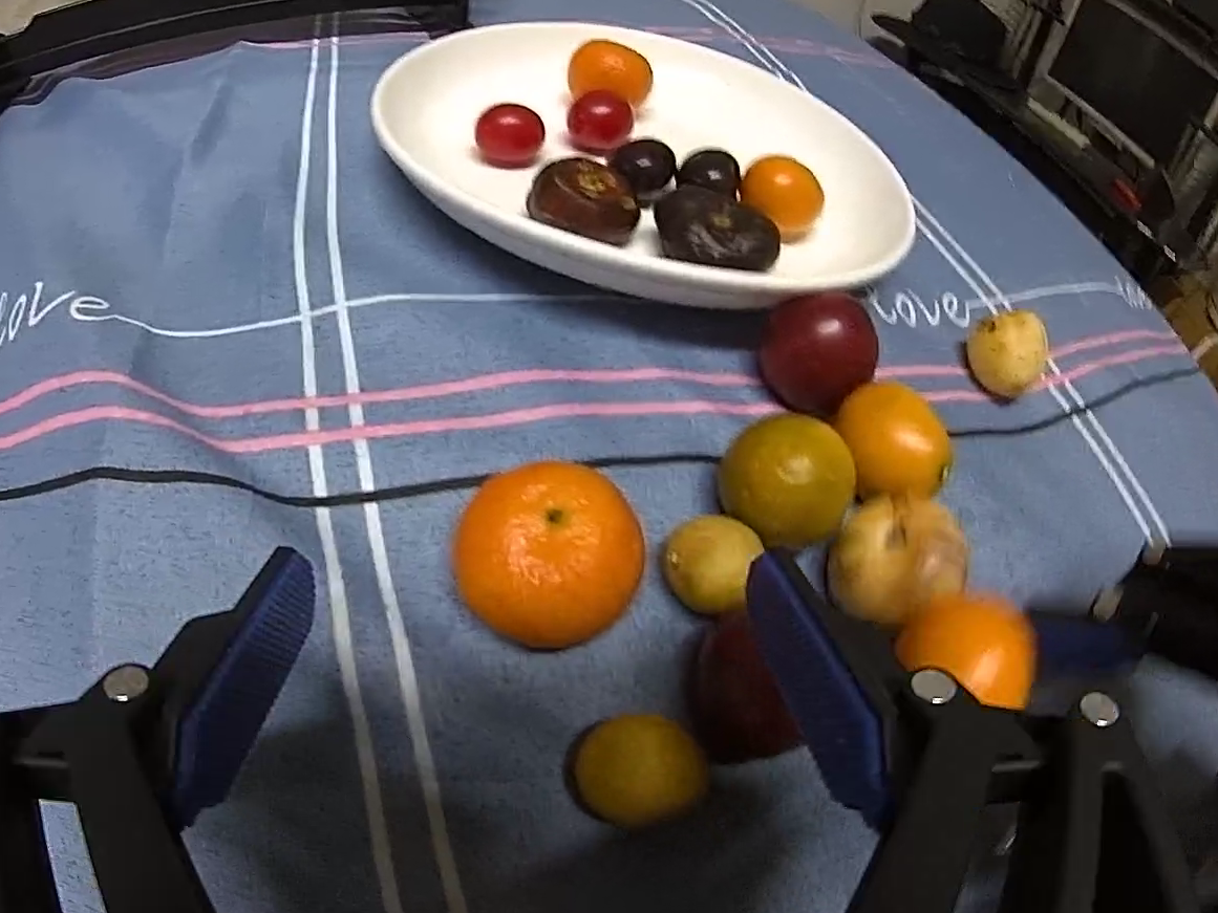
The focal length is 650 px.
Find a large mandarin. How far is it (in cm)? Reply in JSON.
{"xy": [550, 555], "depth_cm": 13.3}
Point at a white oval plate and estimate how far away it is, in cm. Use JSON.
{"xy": [843, 156], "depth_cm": 30.0}
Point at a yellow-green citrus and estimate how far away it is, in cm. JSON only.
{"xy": [786, 481], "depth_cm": 15.1}
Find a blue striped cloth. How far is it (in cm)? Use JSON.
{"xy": [109, 397], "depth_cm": 16.0}
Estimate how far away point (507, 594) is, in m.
0.13
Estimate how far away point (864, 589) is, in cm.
14.2
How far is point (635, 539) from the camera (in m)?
0.14
